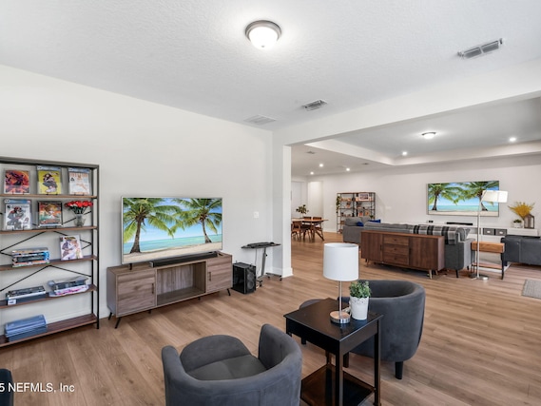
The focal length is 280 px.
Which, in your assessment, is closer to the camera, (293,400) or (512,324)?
(293,400)

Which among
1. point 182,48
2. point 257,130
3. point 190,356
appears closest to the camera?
point 190,356

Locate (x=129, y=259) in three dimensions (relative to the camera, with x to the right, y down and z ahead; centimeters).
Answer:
(-167, 67, 334)

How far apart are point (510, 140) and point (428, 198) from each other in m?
3.02

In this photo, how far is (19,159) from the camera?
2.64 metres

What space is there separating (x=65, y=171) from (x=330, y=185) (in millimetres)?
10522

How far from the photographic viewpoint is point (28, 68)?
2880 mm

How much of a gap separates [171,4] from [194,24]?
0.78 feet

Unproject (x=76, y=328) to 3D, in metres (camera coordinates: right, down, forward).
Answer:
(-2.14, 1.39, 3.11)

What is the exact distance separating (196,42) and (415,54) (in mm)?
1982

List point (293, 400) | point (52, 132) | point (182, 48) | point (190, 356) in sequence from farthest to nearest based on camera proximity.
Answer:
point (52, 132) → point (182, 48) → point (190, 356) → point (293, 400)

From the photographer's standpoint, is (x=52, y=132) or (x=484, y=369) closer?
(x=484, y=369)

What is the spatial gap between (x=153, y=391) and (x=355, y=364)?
166 centimetres

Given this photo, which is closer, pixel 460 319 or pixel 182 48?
pixel 182 48

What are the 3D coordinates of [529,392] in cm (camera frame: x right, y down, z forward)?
(191, 140, 204)

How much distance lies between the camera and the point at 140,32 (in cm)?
226

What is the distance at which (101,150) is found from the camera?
340cm

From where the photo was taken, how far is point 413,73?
116 inches

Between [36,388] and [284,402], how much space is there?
7.02 feet

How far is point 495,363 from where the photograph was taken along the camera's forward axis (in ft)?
7.88

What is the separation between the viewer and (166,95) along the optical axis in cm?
357

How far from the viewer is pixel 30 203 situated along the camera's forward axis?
292cm

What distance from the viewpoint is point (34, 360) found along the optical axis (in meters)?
2.51
